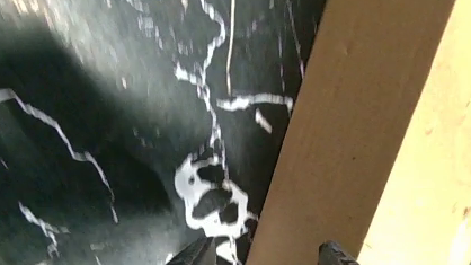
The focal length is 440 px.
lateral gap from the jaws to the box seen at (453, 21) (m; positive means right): 0.054
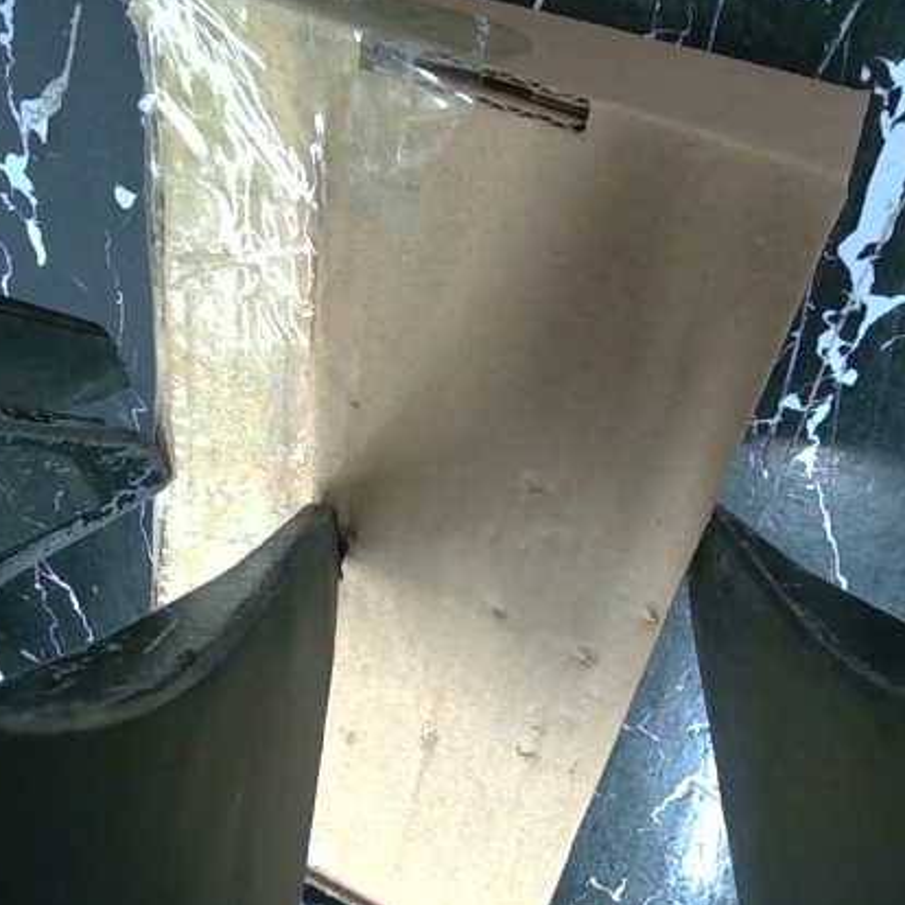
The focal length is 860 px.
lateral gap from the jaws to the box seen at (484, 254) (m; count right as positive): -0.005
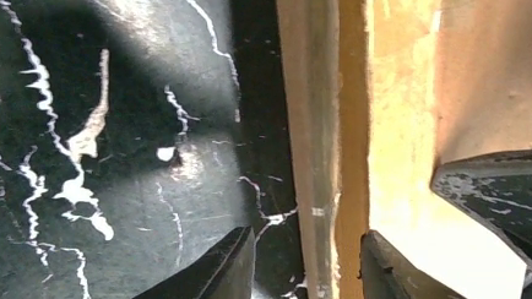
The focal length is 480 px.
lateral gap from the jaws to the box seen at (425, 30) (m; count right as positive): 0.034
